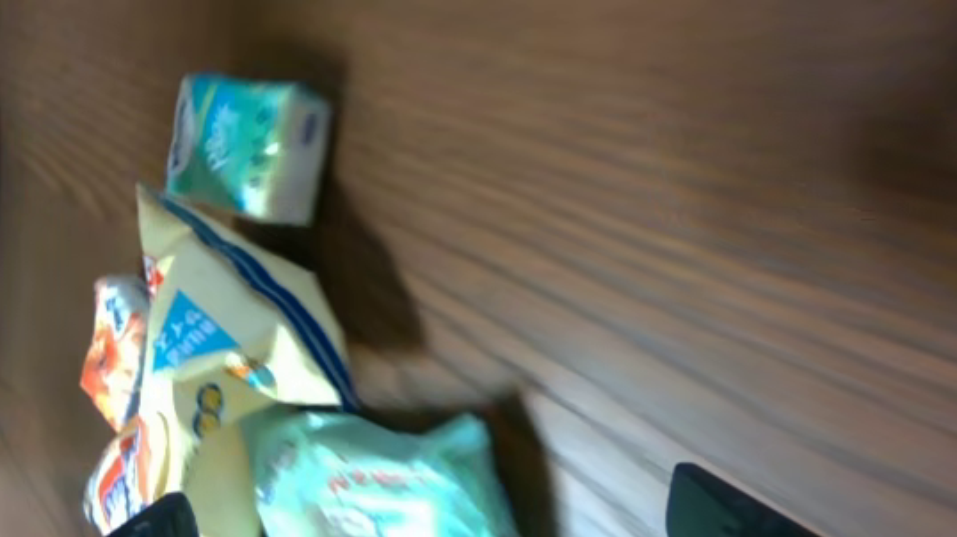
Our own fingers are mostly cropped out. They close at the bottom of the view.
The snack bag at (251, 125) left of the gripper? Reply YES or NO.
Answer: YES.
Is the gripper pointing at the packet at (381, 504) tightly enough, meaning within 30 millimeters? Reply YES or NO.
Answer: NO.
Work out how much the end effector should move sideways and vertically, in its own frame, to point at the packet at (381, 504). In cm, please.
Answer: In the gripper frame, pointing the fingers straight at the packet at (381, 504) calls for a shift of 1 centimeter left and 6 centimeters down.
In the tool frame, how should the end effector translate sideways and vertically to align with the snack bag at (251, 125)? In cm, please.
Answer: The gripper should go 6 centimeters left and 5 centimeters up.
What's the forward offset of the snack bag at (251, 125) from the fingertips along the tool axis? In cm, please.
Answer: 15 centimeters along the approach axis.
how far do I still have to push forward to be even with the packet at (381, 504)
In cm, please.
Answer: 8 centimeters along the approach axis.
